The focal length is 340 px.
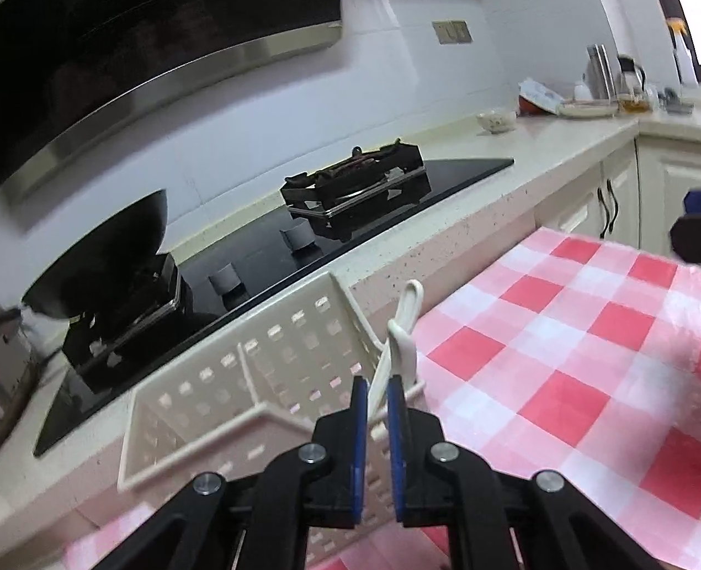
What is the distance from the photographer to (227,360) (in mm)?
191

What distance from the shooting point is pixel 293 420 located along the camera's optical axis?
0.418 feet

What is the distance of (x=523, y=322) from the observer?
0.31m

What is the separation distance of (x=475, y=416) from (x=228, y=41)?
0.81 meters

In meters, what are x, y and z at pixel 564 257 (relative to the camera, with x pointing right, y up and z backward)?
(0.268, 0.038, -0.369)

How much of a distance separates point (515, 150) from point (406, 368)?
57.7 centimetres

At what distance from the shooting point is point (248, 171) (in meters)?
0.79

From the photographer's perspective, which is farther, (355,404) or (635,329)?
(635,329)

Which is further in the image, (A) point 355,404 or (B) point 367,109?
(B) point 367,109

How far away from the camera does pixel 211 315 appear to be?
353mm

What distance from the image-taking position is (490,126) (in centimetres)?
76.7

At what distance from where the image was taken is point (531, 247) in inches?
16.47

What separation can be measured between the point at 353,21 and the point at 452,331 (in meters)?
0.95

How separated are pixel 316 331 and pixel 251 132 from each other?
73.0 centimetres

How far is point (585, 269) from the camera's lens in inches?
13.10

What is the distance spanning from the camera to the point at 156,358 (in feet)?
1.05

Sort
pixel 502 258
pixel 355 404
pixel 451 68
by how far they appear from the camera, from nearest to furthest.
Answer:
pixel 355 404 → pixel 502 258 → pixel 451 68

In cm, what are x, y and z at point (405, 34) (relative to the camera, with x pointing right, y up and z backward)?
(15.9, 80.8, -86.9)

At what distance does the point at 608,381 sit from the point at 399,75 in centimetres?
100.8

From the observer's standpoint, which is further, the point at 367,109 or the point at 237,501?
the point at 367,109

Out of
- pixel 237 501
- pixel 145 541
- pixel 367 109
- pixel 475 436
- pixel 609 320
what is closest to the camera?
pixel 145 541

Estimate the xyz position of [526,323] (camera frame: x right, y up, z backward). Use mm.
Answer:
(174, -37, -304)

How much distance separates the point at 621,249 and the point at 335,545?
1.463ft
